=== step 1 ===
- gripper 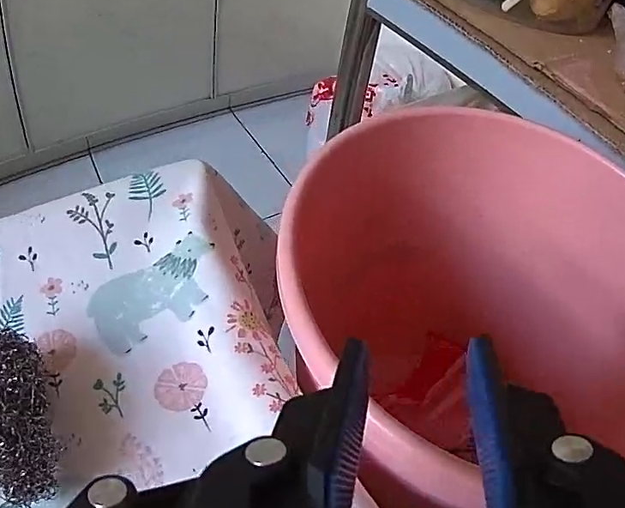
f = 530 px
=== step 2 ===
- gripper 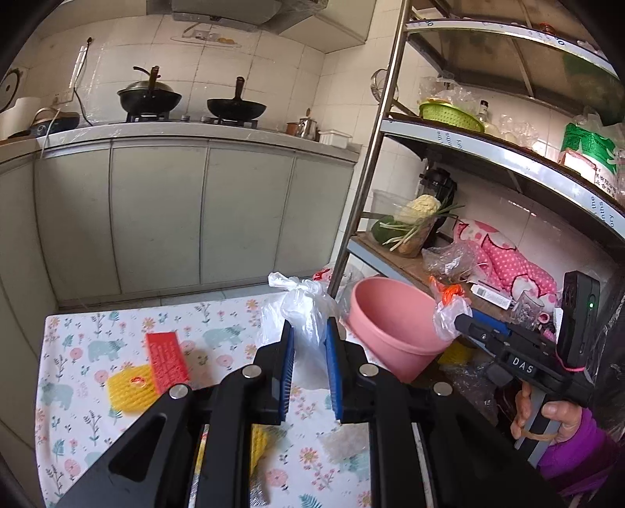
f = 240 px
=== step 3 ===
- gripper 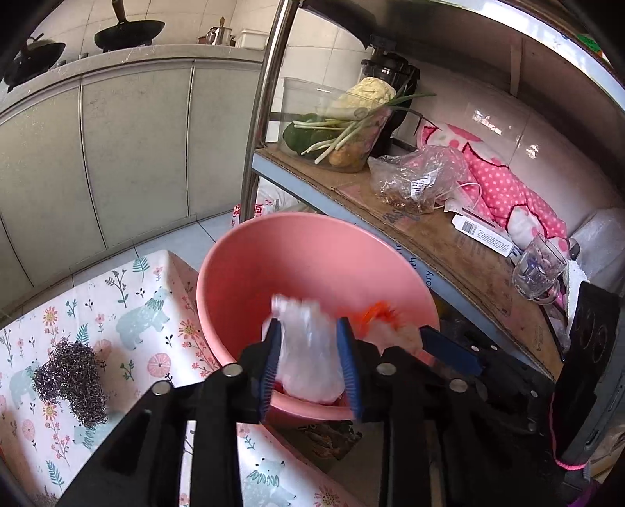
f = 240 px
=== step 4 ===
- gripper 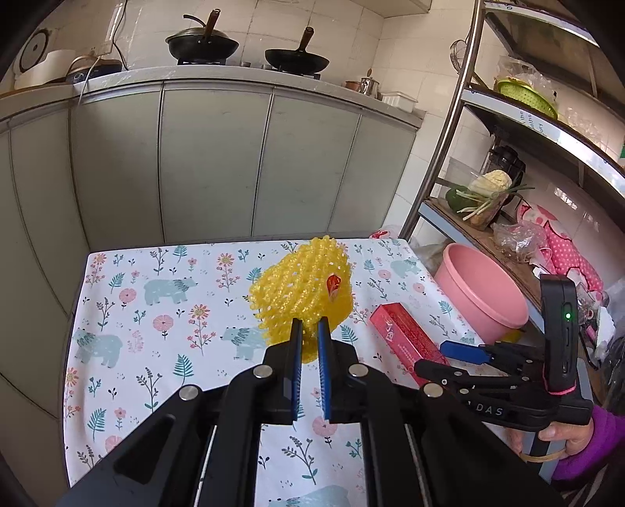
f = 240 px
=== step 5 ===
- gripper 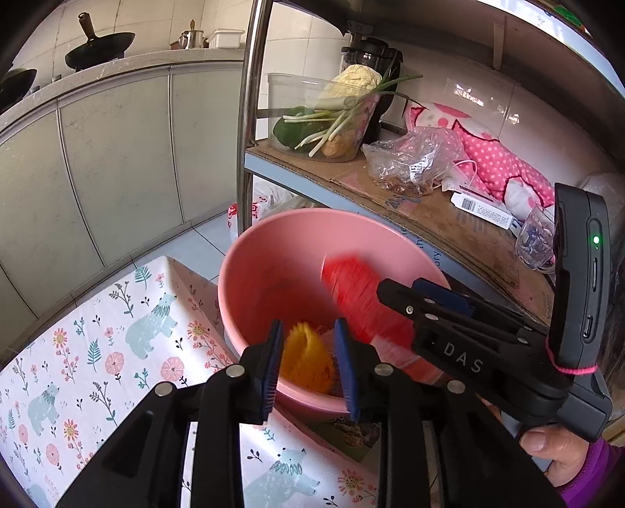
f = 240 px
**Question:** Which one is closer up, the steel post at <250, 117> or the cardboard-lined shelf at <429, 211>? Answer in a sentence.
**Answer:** The closer one is the cardboard-lined shelf.

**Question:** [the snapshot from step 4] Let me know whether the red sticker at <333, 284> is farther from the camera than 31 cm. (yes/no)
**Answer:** no

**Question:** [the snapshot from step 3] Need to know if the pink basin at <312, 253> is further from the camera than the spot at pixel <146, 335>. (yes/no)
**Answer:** yes

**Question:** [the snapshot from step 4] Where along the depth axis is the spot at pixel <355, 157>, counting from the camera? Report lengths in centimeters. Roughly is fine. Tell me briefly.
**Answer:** About 102 cm.

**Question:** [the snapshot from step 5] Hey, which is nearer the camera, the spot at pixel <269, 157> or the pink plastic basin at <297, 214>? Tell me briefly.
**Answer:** Looks like the pink plastic basin at <297, 214>.

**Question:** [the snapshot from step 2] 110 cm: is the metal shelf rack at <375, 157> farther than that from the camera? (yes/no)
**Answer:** no

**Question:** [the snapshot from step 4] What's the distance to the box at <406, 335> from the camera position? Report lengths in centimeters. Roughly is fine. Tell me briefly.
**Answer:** Depth: 24 cm.

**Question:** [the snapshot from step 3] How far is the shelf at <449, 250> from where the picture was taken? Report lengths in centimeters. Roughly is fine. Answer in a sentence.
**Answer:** The shelf at <449, 250> sits about 31 cm away.

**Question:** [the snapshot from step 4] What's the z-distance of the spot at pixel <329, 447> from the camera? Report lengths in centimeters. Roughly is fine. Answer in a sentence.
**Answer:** The depth is 16 cm.

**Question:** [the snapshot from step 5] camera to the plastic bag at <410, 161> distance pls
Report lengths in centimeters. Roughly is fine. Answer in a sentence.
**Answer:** I'd say 30 cm.

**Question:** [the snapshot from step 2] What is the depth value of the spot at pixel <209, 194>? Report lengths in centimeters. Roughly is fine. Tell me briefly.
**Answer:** About 89 cm from the camera.

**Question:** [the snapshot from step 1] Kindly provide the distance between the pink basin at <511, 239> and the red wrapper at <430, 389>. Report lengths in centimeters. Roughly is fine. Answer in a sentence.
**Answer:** The distance is about 13 cm.

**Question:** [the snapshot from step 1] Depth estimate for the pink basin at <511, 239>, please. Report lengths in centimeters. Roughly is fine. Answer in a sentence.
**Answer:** The depth is 33 cm.

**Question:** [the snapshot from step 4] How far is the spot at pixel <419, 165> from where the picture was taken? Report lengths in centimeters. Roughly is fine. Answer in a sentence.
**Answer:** It's roughly 108 cm from the lens.

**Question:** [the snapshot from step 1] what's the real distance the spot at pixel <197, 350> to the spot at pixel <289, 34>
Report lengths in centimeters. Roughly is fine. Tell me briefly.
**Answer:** Somewhere around 96 cm.

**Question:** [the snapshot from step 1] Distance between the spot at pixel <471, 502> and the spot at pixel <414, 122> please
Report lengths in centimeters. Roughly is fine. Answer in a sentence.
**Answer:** That's roughly 20 cm.

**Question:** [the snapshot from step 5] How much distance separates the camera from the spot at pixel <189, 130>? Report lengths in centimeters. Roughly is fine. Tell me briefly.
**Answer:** About 70 cm.

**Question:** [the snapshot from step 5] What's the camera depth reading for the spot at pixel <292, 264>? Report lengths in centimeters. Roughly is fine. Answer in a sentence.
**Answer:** Its depth is about 31 cm.

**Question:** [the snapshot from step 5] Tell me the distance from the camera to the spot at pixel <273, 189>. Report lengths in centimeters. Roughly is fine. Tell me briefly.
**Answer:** Around 87 cm.

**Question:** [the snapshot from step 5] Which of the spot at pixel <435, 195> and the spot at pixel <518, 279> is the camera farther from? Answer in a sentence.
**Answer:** The spot at pixel <435, 195> lies farther out.

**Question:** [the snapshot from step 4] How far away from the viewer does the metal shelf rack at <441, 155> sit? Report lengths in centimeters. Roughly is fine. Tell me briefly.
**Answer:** Close to 58 cm.

